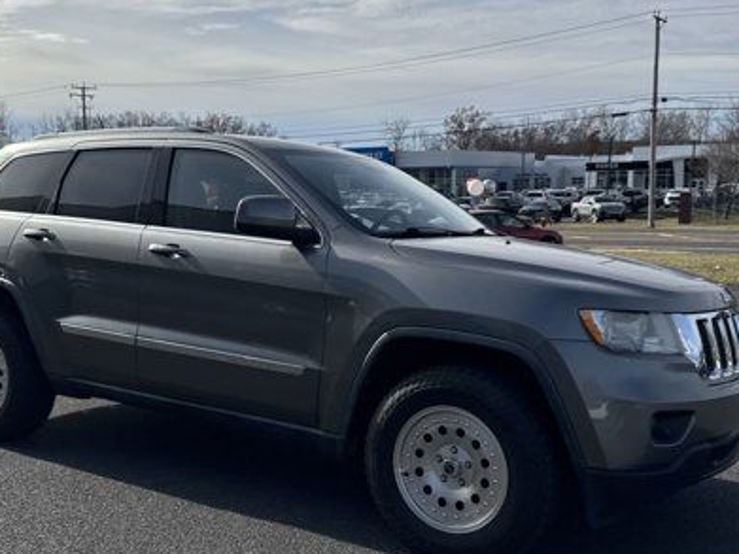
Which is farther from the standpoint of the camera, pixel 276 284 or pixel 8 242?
pixel 8 242

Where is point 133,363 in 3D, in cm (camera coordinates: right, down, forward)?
(-126, 47, 509)

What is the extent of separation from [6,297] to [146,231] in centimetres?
126

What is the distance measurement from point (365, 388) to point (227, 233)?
43.3 inches

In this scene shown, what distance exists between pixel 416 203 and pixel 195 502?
6.47 feet

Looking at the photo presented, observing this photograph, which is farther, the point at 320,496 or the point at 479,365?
the point at 320,496

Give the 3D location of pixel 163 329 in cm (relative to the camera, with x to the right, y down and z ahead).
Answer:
(-107, 28, 497)

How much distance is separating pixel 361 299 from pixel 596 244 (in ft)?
82.7

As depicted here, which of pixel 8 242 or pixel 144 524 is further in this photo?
pixel 8 242

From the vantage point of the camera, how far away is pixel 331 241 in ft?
14.7

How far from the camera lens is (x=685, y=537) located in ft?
15.1

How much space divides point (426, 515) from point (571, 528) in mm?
936

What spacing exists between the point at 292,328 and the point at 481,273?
3.16 ft

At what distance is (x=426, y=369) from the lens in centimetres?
422

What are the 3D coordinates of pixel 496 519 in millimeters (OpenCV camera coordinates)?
(523, 1002, 3990)

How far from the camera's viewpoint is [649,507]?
5015 mm

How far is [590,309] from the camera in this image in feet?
12.8

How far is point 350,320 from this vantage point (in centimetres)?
433

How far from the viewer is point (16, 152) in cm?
605

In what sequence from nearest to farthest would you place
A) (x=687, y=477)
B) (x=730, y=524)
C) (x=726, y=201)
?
(x=687, y=477) < (x=730, y=524) < (x=726, y=201)

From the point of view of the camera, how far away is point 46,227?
218 inches

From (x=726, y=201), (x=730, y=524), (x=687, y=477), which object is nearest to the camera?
(x=687, y=477)

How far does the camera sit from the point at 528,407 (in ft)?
13.2
